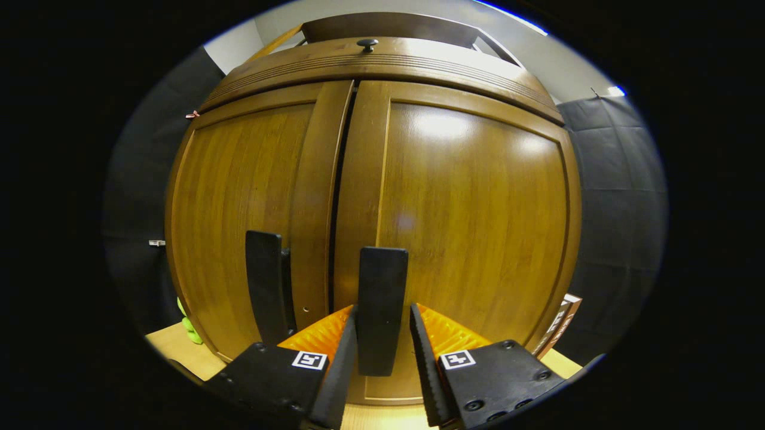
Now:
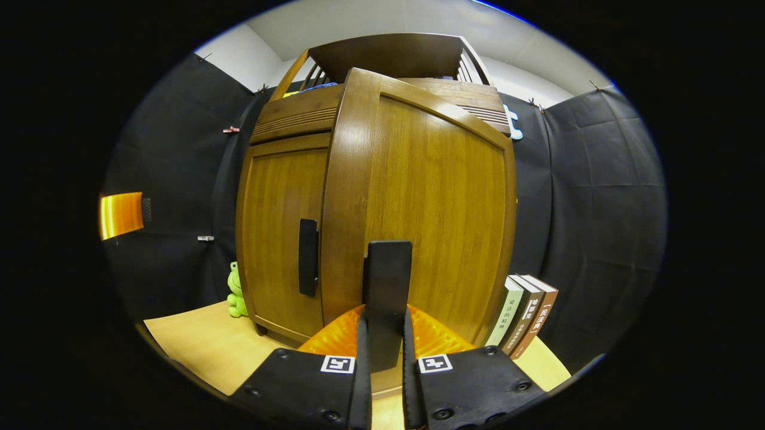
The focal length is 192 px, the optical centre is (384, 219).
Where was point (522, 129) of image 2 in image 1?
hidden
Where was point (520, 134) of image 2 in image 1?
hidden
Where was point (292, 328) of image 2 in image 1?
hidden
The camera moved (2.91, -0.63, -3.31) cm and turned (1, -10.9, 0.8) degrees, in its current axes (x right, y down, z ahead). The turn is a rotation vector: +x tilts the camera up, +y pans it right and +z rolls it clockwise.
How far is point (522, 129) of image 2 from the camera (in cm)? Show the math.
Match in image 1: hidden, so can't triangulate
Estimated depth: about 58.5 cm
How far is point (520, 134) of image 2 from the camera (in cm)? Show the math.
Match in image 1: hidden, so can't triangulate
Estimated depth: about 58.4 cm
